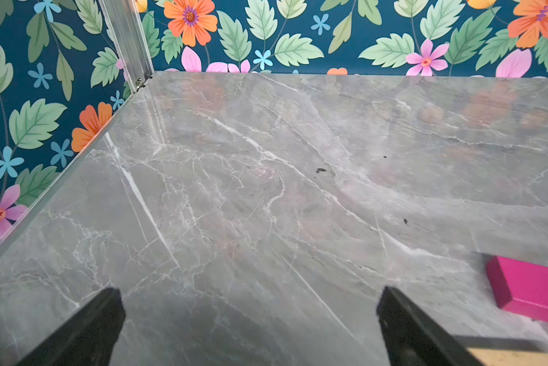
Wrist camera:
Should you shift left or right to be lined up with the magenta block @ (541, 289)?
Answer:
Right.
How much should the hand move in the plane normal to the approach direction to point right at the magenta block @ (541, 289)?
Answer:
17.4 cm to the right, then 5.7 cm down.
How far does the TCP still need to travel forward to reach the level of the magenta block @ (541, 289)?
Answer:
4.7 cm.
